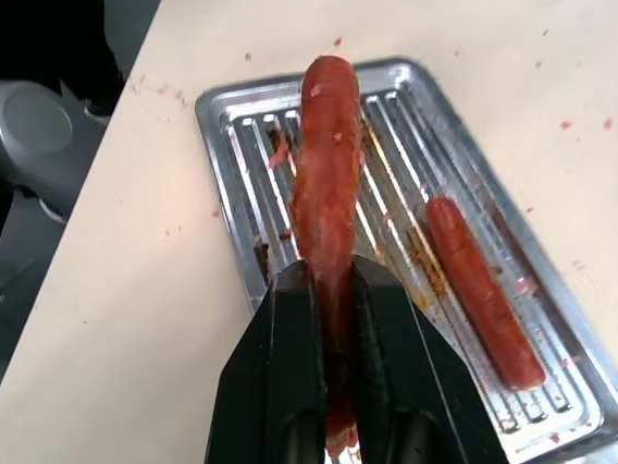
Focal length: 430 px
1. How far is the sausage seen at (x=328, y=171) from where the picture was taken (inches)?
3.7 in
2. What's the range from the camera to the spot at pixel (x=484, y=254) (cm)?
20.2 cm
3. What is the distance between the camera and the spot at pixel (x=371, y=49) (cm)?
26.9 cm
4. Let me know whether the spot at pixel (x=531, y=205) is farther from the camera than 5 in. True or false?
true
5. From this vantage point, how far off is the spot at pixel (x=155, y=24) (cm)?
26.7 cm
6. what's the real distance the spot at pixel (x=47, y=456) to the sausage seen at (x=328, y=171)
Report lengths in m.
0.155 m
